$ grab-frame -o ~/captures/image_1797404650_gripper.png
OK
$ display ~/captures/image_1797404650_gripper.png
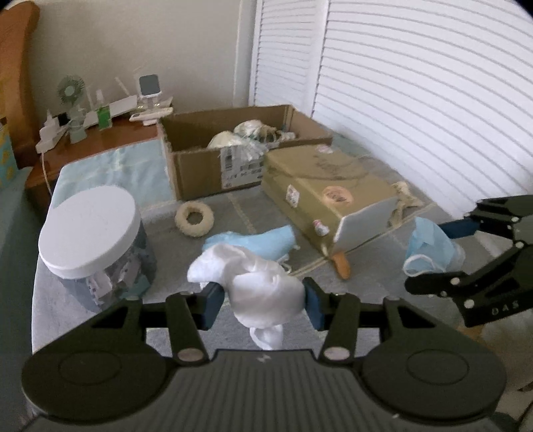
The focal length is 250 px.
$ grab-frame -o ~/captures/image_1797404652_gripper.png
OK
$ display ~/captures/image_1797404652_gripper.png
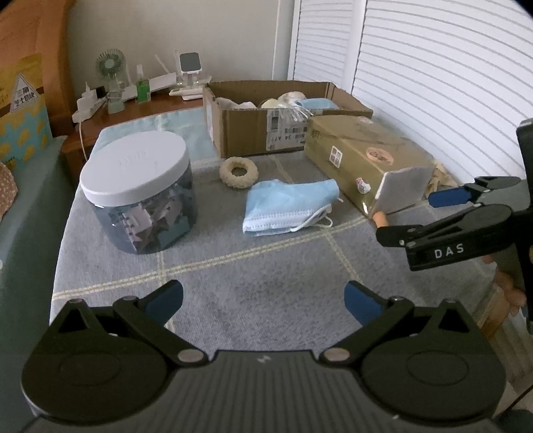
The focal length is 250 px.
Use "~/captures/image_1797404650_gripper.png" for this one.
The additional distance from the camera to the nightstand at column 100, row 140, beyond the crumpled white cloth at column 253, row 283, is 425 millimetres.
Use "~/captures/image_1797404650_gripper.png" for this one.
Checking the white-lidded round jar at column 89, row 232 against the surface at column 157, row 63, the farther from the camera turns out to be the surface at column 157, row 63.
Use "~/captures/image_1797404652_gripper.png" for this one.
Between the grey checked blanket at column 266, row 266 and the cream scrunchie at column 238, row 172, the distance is 131 millimetres.
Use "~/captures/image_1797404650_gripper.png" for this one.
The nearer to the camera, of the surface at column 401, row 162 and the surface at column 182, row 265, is the surface at column 182, row 265.
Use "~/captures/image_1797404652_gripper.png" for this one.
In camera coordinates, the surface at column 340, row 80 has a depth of 630 millimetres.
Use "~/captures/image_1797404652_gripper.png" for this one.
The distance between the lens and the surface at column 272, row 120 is 278 millimetres.
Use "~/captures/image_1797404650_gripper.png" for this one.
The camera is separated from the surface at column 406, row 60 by 314 millimetres.
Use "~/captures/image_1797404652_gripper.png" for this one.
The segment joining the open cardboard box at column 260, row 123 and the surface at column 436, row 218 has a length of 241 millimetres.
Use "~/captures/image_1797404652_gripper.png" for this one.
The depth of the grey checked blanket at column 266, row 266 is 195 millimetres.
